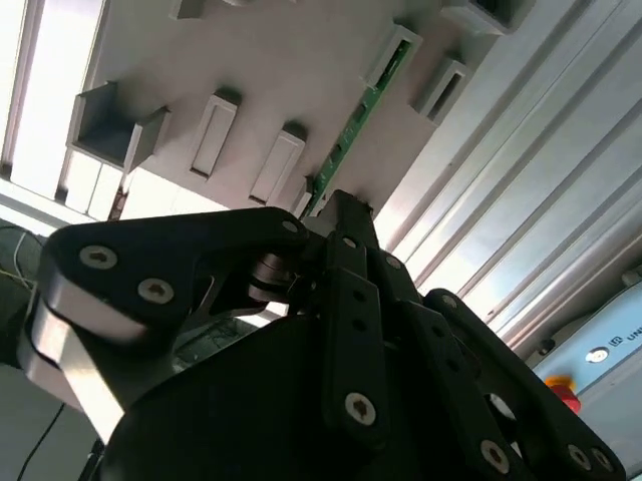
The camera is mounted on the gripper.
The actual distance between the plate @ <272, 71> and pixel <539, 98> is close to 17.2cm.
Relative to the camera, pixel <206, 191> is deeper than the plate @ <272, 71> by 4.2cm.
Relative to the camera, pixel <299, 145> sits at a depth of 25.5cm.
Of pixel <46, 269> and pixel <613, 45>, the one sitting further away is pixel <613, 45>.
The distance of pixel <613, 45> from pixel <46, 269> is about 30.9cm.
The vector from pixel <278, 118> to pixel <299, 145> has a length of 2.3cm.
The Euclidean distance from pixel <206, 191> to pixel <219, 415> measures 24.0cm.
